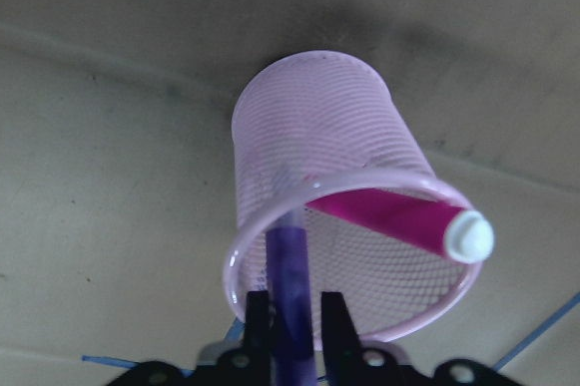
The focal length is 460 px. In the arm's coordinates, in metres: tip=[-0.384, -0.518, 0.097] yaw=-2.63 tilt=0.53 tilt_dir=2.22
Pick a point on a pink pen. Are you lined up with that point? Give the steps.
Pink pen: at (390, 217)
Going straight down, the gripper lands at: (298, 314)
Gap right in the image ≈ 0.033 m
Gap up in the image ≈ 0.030 m
Image right, in the arm's axes = (cos(yaw), sin(yaw)) = (cos(-2.63), sin(-2.63)) = (-0.872, -0.490)
Image up, in the arm's axes = (-sin(yaw), cos(yaw)) = (0.490, -0.872)
Move = gap right · image right + gap up · image up = 0.033 · (-0.872, -0.490) + 0.030 · (0.490, -0.872) = (-0.014, -0.042) m
Goal = tip + move = (-0.384, -0.518) + (-0.014, -0.042) = (-0.398, -0.560) m
Length of the move = √((-0.014)² + (-0.042)²) = 0.044 m
Lined up (within 0.02 m)? 0.044 ≥ 0.02, so no
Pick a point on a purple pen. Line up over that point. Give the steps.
Purple pen: at (290, 271)
Going straight down, the gripper lands at: (298, 314)
Gap right in the image ≈ -0.003 m
Gap up in the image ≈ 0.019 m
Image right, in the arm's axes = (cos(yaw), sin(yaw)) = (cos(-2.63), sin(-2.63)) = (-0.872, -0.490)
Image up, in the arm's axes = (-sin(yaw), cos(yaw)) = (0.490, -0.872)
Move = gap right · image right + gap up · image up = -0.003 · (-0.872, -0.490) + 0.019 · (0.490, -0.872) = (0.012, -0.015) m
Goal = tip + move = (-0.384, -0.518) + (0.012, -0.015) = (-0.372, -0.533) m
Length of the move = √(0.012² + (-0.015)²) = 0.019 m
Lined up already (within 0.02 m)? 0.019 < 0.02, so yes
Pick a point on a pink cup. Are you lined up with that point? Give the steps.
Pink cup: at (320, 117)
Going straight down, the gripper lands at: (298, 314)
Gap right in the image ≈ 0.013 m
Gap up in the image ≈ 0.050 m
Image right, in the arm's axes = (cos(yaw), sin(yaw)) = (cos(-2.63), sin(-2.63)) = (-0.872, -0.490)
Image up, in the arm's axes = (-sin(yaw), cos(yaw)) = (0.490, -0.872)
Move = gap right · image right + gap up · image up = 0.013 · (-0.872, -0.490) + 0.050 · (0.490, -0.872) = (0.013, -0.050) m
Goal = tip + move = (-0.384, -0.518) + (0.013, -0.050) = (-0.371, -0.568) m
Length of the move = √(0.013² + (-0.050)²) = 0.052 m
Lined up (within 0.02 m)? 0.052 ≥ 0.02, so no
